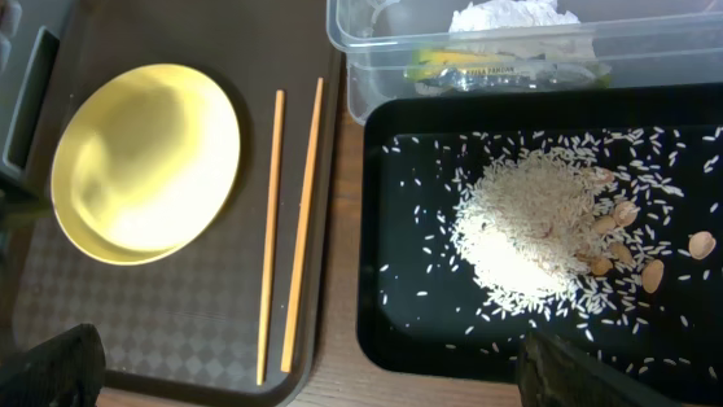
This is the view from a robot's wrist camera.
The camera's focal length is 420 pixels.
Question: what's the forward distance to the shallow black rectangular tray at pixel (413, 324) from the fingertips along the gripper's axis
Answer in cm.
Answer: 16.6 cm

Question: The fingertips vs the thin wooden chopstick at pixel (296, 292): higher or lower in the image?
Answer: lower

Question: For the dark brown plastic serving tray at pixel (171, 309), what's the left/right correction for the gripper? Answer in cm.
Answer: left 11.1 cm

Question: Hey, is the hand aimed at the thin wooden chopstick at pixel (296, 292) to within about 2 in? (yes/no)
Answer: no

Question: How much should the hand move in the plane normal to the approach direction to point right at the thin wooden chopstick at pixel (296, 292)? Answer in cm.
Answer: left 0.8 cm and down 11.7 cm

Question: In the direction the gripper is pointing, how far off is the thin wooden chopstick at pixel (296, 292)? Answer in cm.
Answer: 19.2 cm

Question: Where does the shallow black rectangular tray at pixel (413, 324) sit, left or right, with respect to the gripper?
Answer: right

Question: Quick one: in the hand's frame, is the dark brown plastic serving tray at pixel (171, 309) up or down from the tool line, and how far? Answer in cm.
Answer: down 14.6 cm

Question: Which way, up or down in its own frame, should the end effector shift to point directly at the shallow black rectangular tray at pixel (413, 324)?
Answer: down

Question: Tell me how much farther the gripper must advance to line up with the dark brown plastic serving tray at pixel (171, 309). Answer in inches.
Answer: 8.2 in

